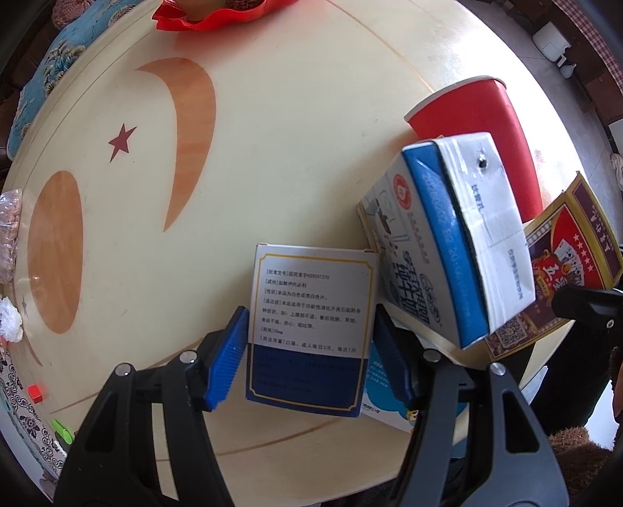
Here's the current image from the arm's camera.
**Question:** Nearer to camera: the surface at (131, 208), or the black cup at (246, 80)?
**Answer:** No black cup in this image.

**Question:** Camera-to-red paper cup range, in cm?
**Answer:** 8.8

**Question:** Please report the distance between the lens and the blue-and-white medicine box at (312, 332). (Unit: cm)
**Answer:** 10.7

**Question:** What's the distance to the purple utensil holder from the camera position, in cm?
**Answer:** No purple utensil holder visible.

**Question:** Could you check which is nearer to the camera, the surface at (244, 303) or the surface at (320, 370)?
**Answer:** surface at (320, 370)

**Question:** How far is the surface at (142, 228) from where the picture was taken, in cm?
**Answer:** 14.7

